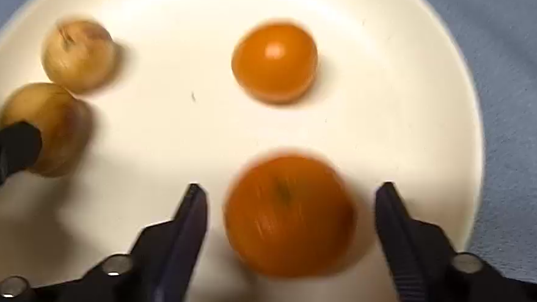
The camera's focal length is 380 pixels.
Query: In a top-to-bottom list of what's in the photo, would the smooth orange fruit at 289,214 be placed ahead of the pale yellow fruit at 78,49?
Result: no
Query: From the camera's view, the pale yellow fruit at 78,49 is on which side of the smooth orange fruit at 289,214: right or left?
Result: left
Query: If the pale yellow fruit at 78,49 stays put and the smooth orange fruit at 289,214 is nudged so they separate, which way is the smooth orange fruit at 289,214 nudged, left or right, as the camera sees it?
Result: right
